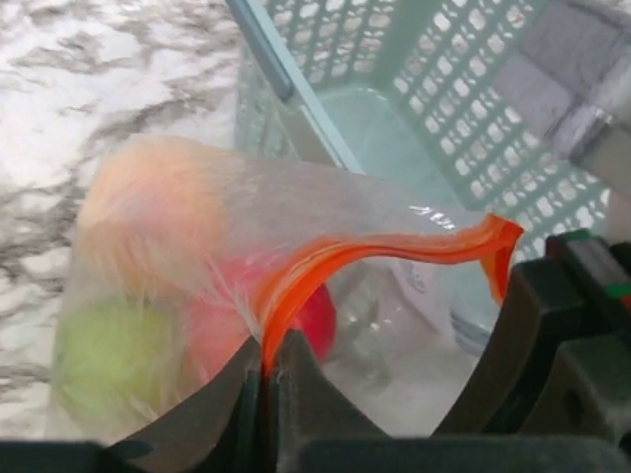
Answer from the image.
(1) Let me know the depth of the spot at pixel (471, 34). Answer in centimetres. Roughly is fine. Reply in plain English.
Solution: From where the picture was taken, the spot at pixel (471, 34) is about 42 centimetres away.
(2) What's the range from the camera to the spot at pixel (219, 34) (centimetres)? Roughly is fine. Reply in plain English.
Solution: The spot at pixel (219, 34) has a depth from the camera of 50 centimetres.
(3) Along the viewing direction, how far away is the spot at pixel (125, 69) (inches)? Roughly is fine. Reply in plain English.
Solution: The depth of the spot at pixel (125, 69) is 18 inches.
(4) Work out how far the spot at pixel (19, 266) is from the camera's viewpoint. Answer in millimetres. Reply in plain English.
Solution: The depth of the spot at pixel (19, 266) is 376 millimetres.
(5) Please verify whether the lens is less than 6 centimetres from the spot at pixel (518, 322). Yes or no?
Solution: no
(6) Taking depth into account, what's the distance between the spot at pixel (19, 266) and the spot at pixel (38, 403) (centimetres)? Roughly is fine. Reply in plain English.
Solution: The estimated distance from the spot at pixel (38, 403) to the spot at pixel (19, 266) is 9 centimetres.
